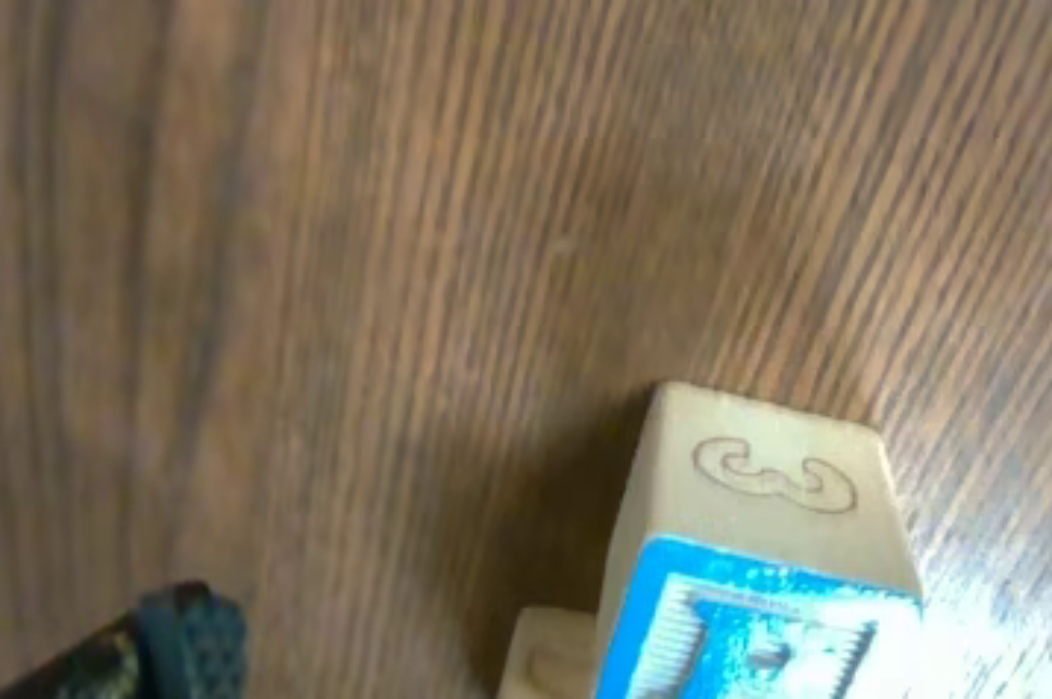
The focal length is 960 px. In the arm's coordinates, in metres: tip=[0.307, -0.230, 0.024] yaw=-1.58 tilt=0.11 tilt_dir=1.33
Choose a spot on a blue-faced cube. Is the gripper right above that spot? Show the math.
Blue-faced cube: at (753, 618)
Going straight down, the gripper lands at: (638, 614)
Error right in the picture ≈ 0.012 m
Error up in the picture ≈ 0.000 m
Picture right, in the arm's axes = (cos(yaw), sin(yaw)) = (cos(-1.58), sin(-1.58)) = (-0.009, -1.000)
Picture up, in the arm's axes = (-sin(yaw), cos(yaw)) = (1.000, -0.009)
Move = error right × picture right + error up × picture up = 0.012 × (-0.009, -1.000) + 0.000 × (1.000, -0.009) = (0.000, -0.012) m
New position = tip + move = (0.307, -0.230) + (0.000, -0.012) = (0.307, -0.242) m
Length of the move = √(0.000² + (-0.012)²) = 0.012 m
Lined up (within 0.02 m)? 0.012 < 0.02, so yes
